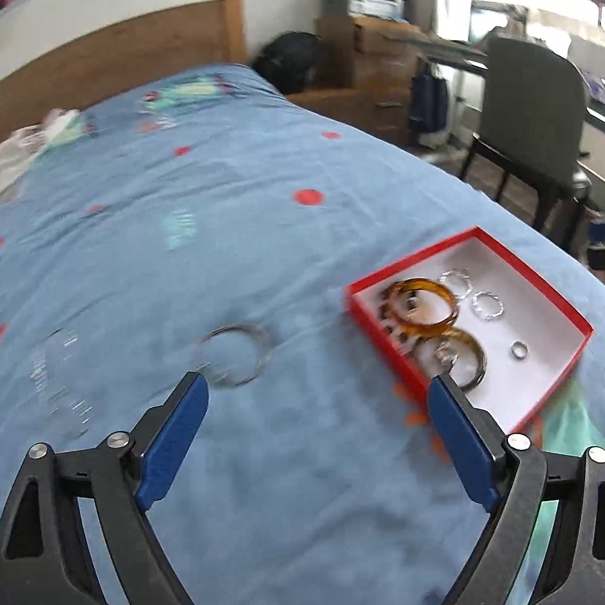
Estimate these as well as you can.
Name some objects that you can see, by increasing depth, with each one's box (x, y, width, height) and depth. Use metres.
- silver ring: [510, 341, 19, 20], 0.281 m
- silver ring: [434, 339, 25, 35], 0.281 m
- red and white box: [346, 227, 247, 207], 0.288 m
- amber bracelet: [412, 328, 75, 65], 0.293 m
- silver ring: [195, 324, 77, 63], 0.301 m
- amber bracelet: [384, 278, 75, 60], 0.323 m
- dark chair: [459, 37, 132, 213], 0.699 m
- black bag: [252, 32, 73, 63], 1.237 m
- wooden cabinet: [316, 16, 107, 72], 1.253 m
- black bag: [409, 71, 40, 63], 1.357 m
- wooden cabinet: [288, 88, 122, 58], 1.591 m

